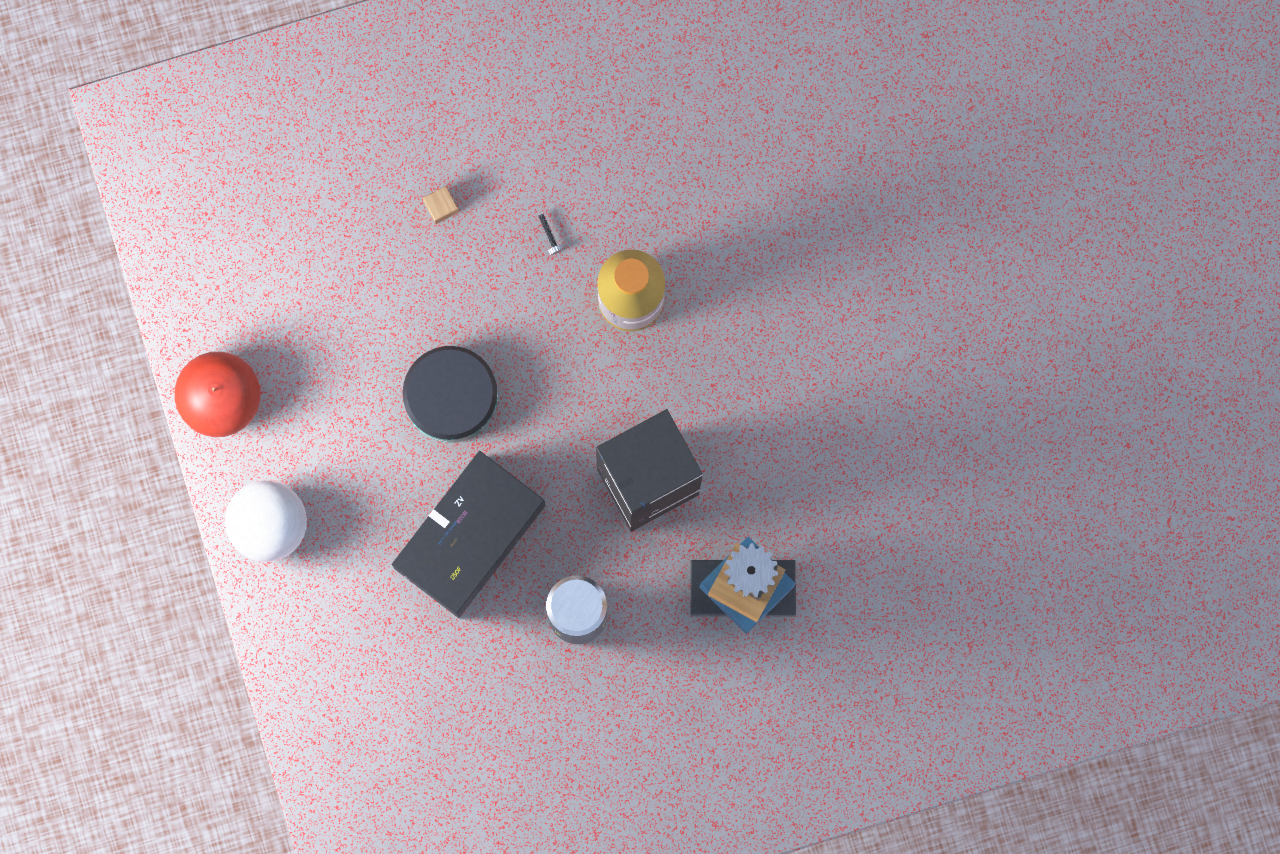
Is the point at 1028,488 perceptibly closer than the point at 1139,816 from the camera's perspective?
Yes

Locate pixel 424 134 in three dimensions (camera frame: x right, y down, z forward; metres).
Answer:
(-0.196, -0.266, 4.344)

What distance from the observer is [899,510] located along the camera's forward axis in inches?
169.68

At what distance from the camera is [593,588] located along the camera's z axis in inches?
164.07

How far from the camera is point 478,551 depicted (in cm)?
424.2

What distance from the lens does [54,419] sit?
4.988 m

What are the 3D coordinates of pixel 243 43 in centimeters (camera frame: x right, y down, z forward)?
(-36.1, -35.0, 435.2)

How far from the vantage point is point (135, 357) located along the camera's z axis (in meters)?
4.995

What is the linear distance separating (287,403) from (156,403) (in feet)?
2.288

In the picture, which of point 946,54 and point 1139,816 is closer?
point 946,54

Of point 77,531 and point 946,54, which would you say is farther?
point 77,531

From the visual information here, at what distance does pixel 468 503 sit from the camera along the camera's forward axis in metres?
4.247

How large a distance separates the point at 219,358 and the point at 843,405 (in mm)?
564

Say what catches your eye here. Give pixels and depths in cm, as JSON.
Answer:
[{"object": "box", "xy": [469, 534], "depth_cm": 424.4}]

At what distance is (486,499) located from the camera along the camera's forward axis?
4247mm

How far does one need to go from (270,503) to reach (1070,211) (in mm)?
773

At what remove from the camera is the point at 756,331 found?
4326 millimetres

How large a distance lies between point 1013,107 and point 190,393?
79.1 cm
